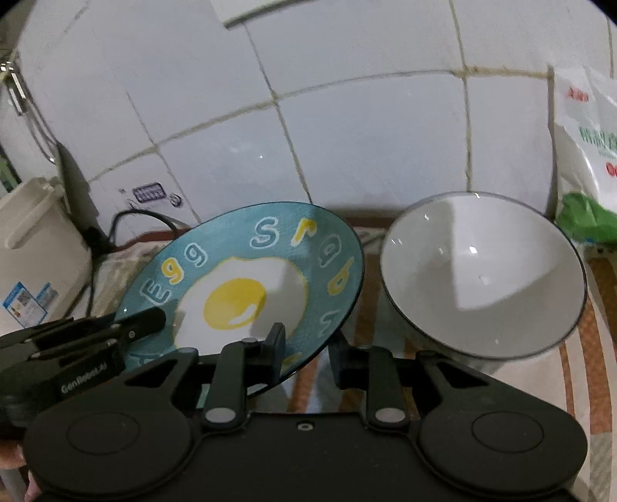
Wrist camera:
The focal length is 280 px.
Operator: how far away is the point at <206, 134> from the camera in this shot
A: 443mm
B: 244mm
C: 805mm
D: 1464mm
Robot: B: 244mm
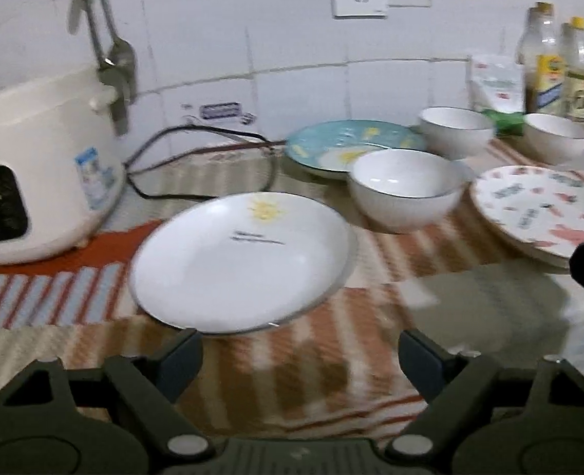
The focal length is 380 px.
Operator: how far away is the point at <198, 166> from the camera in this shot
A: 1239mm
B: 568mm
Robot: B: 568mm
